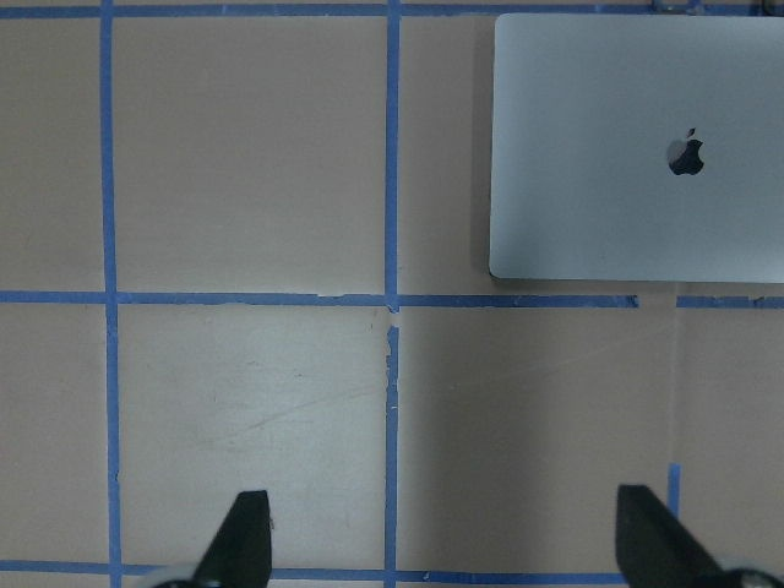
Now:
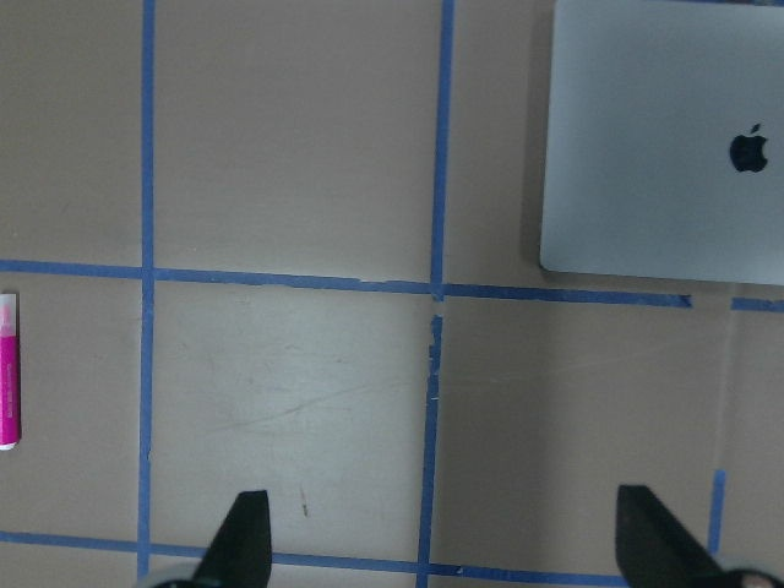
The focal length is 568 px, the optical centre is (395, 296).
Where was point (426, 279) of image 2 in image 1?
[381, 292]
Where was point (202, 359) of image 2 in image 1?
[166, 379]
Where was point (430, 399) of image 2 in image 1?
[390, 409]
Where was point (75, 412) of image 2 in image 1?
[43, 436]
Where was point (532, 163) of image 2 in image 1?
[477, 175]
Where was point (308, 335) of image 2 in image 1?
[268, 350]
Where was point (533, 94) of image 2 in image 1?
[475, 110]
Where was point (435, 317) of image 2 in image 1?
[391, 328]
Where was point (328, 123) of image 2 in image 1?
[280, 145]
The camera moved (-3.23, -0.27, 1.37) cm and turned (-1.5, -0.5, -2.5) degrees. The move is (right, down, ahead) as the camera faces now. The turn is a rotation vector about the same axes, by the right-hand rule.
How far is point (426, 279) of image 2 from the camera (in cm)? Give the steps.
In image 1: (381, 292)
Lens distortion: small
Without the rotation = (381, 292) rotated by (1.5, 0.5, 2.5) degrees = (386, 277)
Disparity in x = 386 − 426 = -40 px
Pixels from centre = 386 − 395 = -9 px
Depth = (focal length × move right − pixels from centre × move ahead) / disparity = (568 × (-3.23) − (-9) × 1.37) / (-40) = (-1834.64 − (-12.33)) / (-40) = -1822.31 / (-40) = 45.6 cm
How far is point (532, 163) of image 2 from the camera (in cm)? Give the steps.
In image 1: (477, 175)
Lens distortion: small
Without the rotation = (477, 175) rotated by (1.5, 0.5, 2.5) degrees = (488, 163)
Disparity in x = 488 − 532 = -44 px
Pixels from centre = 488 − 395 = 93 px
Depth = (focal length × move right − pixels from centre × move ahead) / disparity = (568 × (-3.23) − 93 × 1.37) / (-44) = (-1834.64 − 127.41) / (-44) = -1962.05 / (-44) = 44.6 cm
